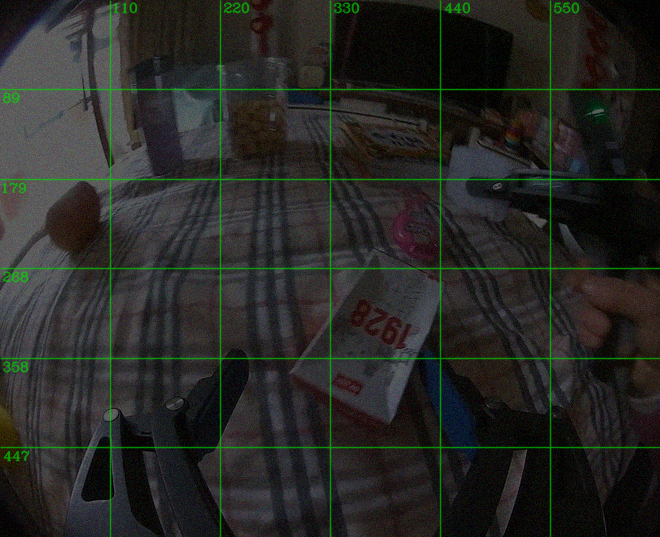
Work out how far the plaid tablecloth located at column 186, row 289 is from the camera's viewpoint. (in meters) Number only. 0.151
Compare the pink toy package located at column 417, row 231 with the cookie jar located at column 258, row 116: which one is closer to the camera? pink toy package
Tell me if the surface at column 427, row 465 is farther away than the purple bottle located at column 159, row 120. no
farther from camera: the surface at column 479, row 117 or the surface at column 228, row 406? surface at column 479, row 117
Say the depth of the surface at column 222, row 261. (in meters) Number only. 0.179
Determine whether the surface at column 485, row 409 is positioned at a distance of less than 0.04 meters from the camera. no
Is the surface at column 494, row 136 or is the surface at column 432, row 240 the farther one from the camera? surface at column 494, row 136
